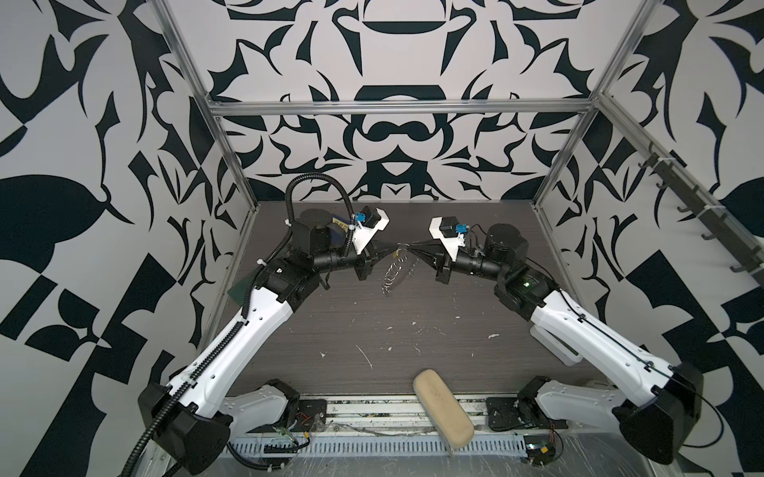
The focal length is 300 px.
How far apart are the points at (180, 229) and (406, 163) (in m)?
0.763
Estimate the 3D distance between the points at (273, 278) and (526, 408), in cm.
60.1
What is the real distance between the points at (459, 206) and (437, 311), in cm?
49.6
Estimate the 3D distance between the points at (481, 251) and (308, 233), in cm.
33.2
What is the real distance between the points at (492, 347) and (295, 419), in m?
0.562
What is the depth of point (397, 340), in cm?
87.9
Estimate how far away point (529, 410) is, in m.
0.655
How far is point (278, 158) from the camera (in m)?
1.106
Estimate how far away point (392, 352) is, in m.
0.859
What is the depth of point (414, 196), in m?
1.259
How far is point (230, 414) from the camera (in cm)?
47.8
